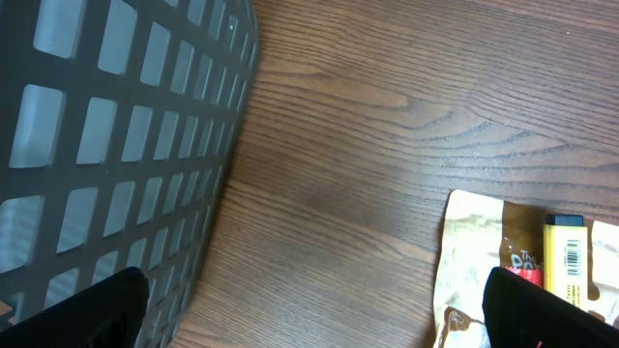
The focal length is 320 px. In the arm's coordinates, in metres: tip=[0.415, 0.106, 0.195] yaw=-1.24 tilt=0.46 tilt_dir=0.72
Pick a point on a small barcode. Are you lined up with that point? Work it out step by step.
Small barcode: at (573, 247)
Where the gripper would land: (348, 204)
Offset right in the picture ≈ 0.162 m
Offset up in the picture ≈ -0.021 m
Picture right, in the arm's axes = (cos(yaw), sin(yaw)) = (cos(-1.24), sin(-1.24)) = (0.325, -0.946)
Picture up, in the arm's axes = (-sin(yaw), cos(yaw)) = (0.946, 0.325)
Move = offset right × picture right + offset up × picture up = 0.162 × (0.325, -0.946) + (-0.021) × (0.946, 0.325) = (0.033, -0.160) m
Goal = tip + move = (0.415, 0.106) + (0.033, -0.160) = (0.448, -0.054) m
Length of the move = √(0.033² + (-0.160)²) = 0.163 m
Lined up (within 0.02 m)? 0.163 ≥ 0.02, so no
